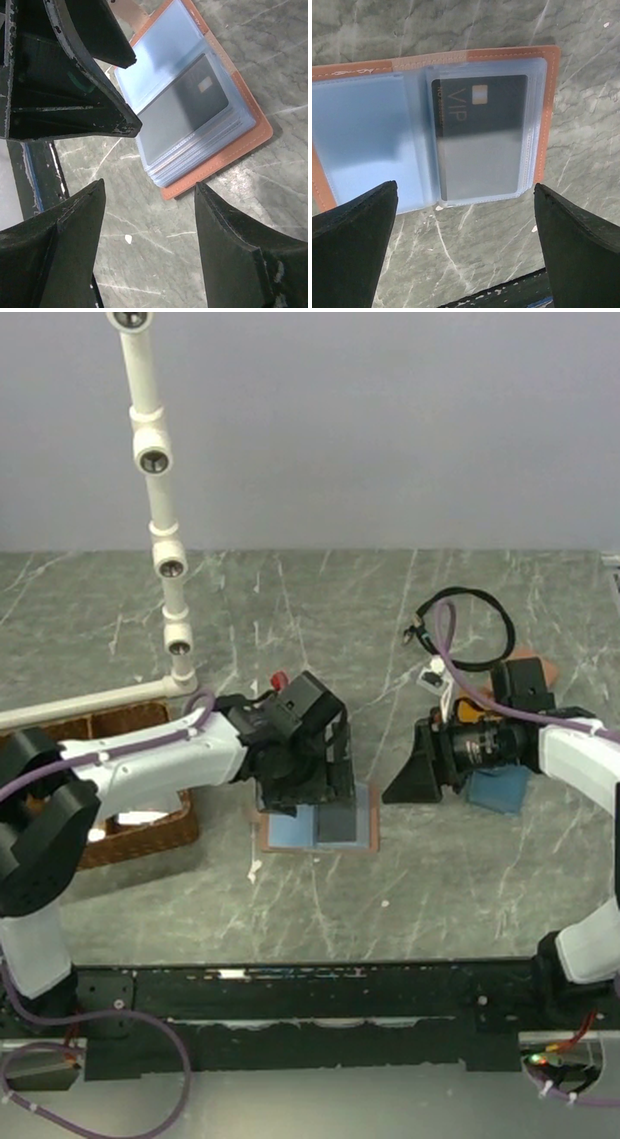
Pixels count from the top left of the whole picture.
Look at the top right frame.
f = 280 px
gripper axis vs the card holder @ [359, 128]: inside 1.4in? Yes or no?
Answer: no
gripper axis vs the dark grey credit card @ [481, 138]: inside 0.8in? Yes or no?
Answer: yes
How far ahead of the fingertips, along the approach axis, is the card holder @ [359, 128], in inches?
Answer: 1.0in
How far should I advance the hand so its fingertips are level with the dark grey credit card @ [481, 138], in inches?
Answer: 1.4in
